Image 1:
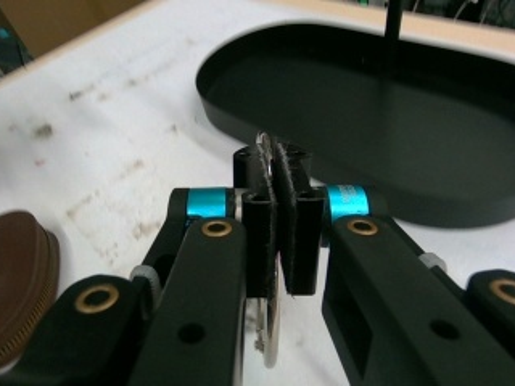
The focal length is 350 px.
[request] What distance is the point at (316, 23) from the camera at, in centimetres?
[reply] Roughly 35.0 centimetres
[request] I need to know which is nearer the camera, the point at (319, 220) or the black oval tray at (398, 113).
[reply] The point at (319, 220)
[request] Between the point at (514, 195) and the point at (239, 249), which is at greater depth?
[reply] The point at (514, 195)
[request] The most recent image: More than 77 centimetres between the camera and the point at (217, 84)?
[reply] No
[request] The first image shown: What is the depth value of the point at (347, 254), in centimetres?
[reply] Roughly 7.1 centimetres
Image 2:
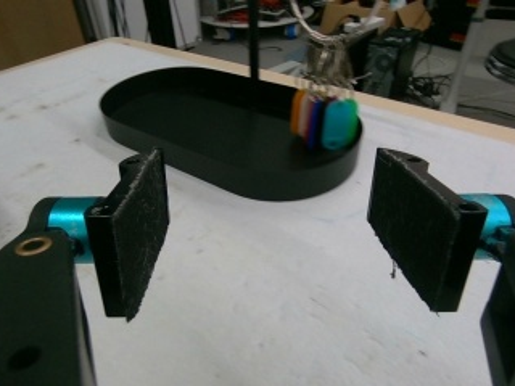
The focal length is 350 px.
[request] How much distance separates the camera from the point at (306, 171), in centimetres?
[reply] Roughly 26.8 centimetres
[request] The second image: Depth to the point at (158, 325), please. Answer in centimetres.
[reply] Roughly 20.3 centimetres
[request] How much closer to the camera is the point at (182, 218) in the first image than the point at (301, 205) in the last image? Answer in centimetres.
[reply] 19.7 centimetres
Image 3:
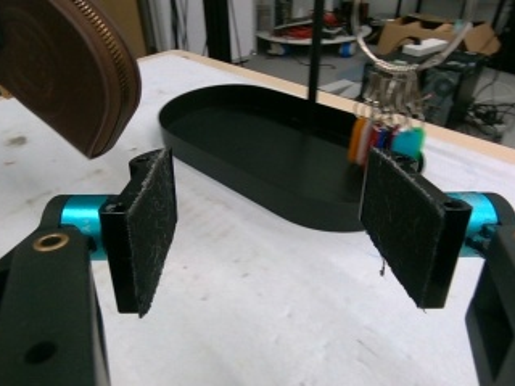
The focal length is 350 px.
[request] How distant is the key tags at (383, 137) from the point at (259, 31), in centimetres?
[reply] Roughly 292.0 centimetres
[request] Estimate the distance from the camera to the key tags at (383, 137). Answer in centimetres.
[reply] Roughly 29.7 centimetres
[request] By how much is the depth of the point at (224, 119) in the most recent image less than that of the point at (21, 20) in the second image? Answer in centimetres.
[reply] 112.4 centimetres
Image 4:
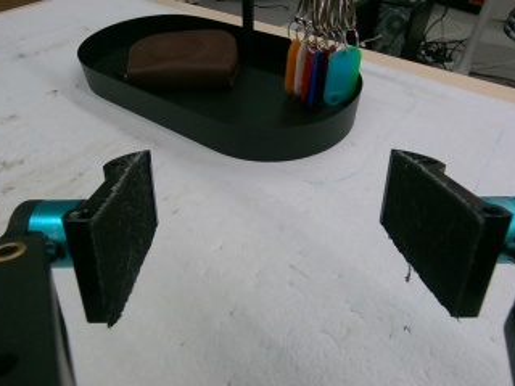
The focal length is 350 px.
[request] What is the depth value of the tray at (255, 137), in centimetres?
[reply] Roughly 24.9 centimetres
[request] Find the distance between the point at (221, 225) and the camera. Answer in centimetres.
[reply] Roughly 21.9 centimetres
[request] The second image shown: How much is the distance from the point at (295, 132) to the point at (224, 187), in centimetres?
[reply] Roughly 9.4 centimetres
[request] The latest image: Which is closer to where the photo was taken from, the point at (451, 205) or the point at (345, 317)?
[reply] The point at (451, 205)
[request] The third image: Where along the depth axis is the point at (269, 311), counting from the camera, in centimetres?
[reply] Roughly 22.2 centimetres
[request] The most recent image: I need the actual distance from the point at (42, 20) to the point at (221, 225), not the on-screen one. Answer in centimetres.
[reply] Roughly 49.1 centimetres
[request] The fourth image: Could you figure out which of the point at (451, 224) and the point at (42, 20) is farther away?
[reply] The point at (42, 20)
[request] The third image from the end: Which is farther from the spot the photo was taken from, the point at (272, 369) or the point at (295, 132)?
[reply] The point at (295, 132)
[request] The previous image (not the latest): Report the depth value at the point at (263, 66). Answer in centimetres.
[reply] Roughly 259.5 centimetres
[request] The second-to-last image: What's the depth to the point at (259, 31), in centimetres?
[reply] Roughly 291.0 centimetres
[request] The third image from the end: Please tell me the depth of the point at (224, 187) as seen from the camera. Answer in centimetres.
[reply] Roughly 29.7 centimetres
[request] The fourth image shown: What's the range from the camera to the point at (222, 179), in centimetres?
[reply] Roughly 25.0 centimetres
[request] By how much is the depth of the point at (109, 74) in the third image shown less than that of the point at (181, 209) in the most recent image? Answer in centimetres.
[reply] 5.4 centimetres
